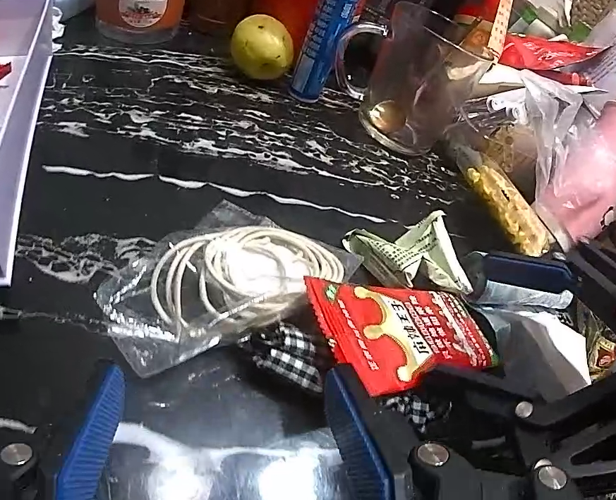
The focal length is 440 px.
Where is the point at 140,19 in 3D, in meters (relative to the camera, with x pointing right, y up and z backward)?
(-0.134, 0.201, -0.313)

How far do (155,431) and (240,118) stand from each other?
229mm

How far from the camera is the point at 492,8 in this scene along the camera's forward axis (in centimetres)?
31.8

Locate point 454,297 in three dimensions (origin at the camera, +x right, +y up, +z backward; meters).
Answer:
(0.089, -0.028, -0.251)

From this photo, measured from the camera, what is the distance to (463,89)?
1.011ft

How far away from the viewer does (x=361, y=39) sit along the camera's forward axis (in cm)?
40.8

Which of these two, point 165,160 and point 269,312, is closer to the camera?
point 269,312

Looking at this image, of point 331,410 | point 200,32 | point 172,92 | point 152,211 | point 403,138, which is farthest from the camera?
point 200,32

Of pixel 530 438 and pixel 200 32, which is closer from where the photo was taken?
pixel 530 438

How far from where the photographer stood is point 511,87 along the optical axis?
14.12 inches

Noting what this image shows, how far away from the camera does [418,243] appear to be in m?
0.260

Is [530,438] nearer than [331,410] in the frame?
No

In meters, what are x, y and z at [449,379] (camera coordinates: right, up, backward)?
(0.064, -0.056, -0.179)

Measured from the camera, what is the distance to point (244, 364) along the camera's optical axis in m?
0.191

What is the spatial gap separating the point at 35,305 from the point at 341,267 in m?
0.151

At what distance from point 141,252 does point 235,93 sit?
7.00 inches

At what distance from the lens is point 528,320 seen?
24.9 centimetres

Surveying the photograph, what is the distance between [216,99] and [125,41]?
0.112 meters

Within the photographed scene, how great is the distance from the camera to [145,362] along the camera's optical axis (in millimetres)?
172

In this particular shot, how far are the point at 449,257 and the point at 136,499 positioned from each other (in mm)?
214

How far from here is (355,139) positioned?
345 millimetres

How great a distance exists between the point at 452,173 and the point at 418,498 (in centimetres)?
33.8

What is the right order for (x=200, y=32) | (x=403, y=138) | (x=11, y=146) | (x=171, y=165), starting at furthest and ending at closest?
(x=200, y=32) > (x=403, y=138) > (x=171, y=165) > (x=11, y=146)
